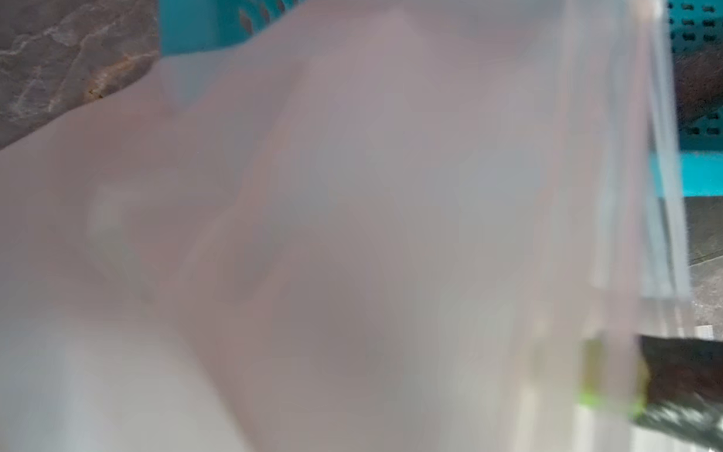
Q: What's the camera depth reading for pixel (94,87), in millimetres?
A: 220mm
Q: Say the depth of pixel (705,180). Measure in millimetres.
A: 107mm
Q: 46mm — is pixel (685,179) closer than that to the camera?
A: No
